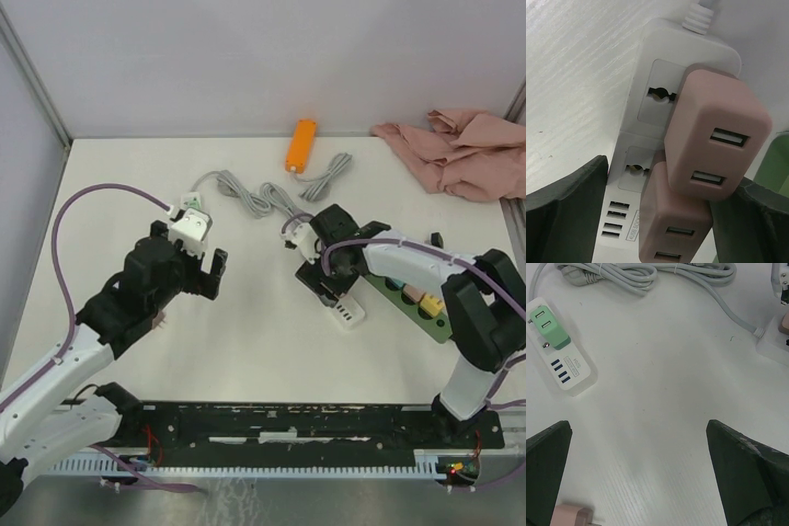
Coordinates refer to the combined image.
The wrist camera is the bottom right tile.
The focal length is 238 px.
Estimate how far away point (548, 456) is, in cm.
11.3
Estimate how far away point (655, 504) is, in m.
0.300
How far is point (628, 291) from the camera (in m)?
0.382
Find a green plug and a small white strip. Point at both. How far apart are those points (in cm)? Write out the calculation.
Green plug: at (549, 326), depth ≈ 29.3 cm
Small white strip: at (578, 375), depth ≈ 32.1 cm
Difference across the image ≈ 6.6 cm
Depth difference = 32.1 - 29.3 = 2.8 cm
Distance = √(difference across the image² + depth difference²) = √(6.6² + 2.8²) = 7.2 cm
